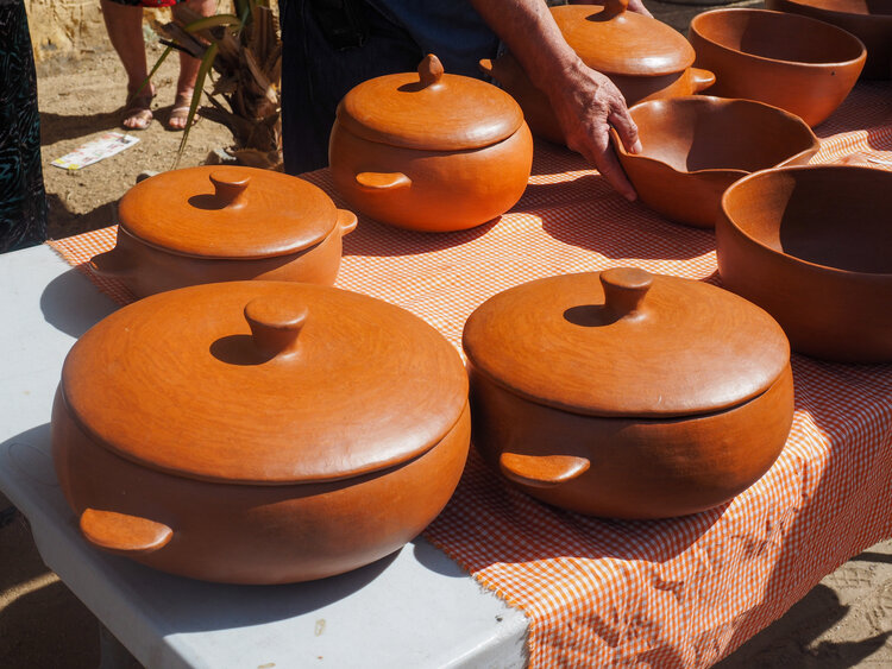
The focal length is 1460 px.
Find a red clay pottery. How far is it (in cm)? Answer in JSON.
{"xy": [259, 430], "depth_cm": 110.7}
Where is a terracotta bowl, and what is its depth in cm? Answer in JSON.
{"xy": [707, 151], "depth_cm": 189.4}
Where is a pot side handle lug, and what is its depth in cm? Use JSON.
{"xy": [124, 532], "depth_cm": 110.9}
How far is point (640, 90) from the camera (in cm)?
188.7
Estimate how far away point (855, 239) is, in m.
1.655
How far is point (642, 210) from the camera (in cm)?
182.3
